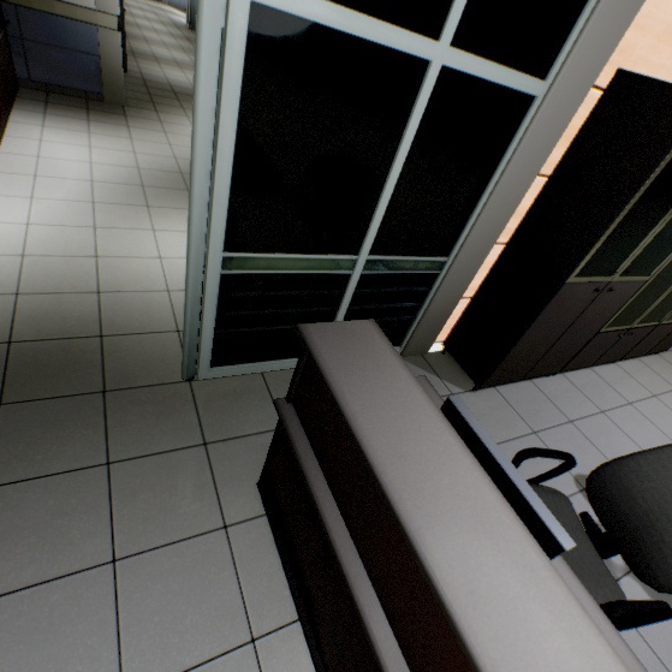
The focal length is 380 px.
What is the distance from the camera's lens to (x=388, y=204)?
2.28 m

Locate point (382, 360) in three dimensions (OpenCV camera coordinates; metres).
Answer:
(0.16, 0.09, 1.35)

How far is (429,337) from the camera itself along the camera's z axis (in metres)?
3.36

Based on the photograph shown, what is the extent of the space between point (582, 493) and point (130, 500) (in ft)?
9.75

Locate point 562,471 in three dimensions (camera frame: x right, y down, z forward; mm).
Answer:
(1124, 681, 1941)

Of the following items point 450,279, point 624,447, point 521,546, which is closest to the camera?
point 521,546

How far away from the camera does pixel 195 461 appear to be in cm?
212

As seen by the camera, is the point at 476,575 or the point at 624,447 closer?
the point at 476,575

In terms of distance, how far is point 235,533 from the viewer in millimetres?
1901

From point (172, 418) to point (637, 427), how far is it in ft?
13.2

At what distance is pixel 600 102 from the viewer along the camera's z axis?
7.67 ft

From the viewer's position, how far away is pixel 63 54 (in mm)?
5541

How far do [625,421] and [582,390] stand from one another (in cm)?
43

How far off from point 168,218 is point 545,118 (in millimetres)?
3419

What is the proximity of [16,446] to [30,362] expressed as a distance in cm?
60

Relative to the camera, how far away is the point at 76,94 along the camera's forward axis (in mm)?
5869

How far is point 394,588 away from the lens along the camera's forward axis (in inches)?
42.6

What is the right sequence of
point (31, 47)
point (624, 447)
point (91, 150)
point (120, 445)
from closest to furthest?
point (120, 445), point (624, 447), point (91, 150), point (31, 47)

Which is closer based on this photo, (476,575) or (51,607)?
(476,575)

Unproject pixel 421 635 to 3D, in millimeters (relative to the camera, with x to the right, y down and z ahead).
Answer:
(223, 787, 994)

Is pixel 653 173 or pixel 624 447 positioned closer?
pixel 653 173

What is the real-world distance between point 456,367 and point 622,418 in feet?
5.43

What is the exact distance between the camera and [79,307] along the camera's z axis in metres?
2.73
